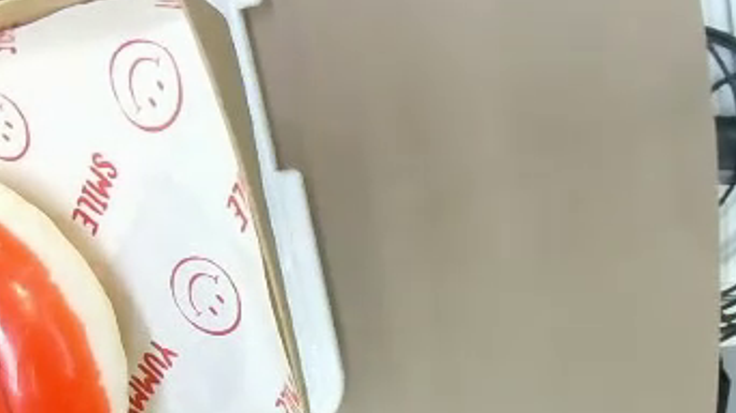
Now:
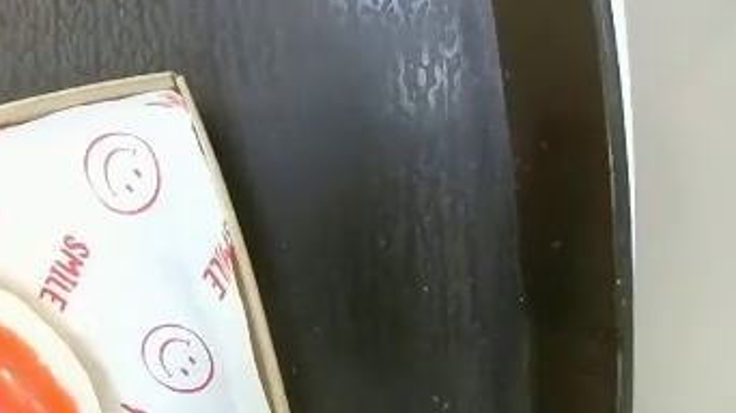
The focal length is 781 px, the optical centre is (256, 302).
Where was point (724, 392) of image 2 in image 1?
[413, 116]
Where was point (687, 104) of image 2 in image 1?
out of view
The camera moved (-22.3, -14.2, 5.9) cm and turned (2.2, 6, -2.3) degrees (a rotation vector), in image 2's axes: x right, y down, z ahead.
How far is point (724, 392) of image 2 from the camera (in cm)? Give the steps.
Same point in image 1: (413, 116)
Lens distortion: too large to triangulate
Depth ≈ 39.8 cm
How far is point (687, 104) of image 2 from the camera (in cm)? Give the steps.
Same point in image 1: out of view, so can't triangulate
Depth ≈ 34.9 cm
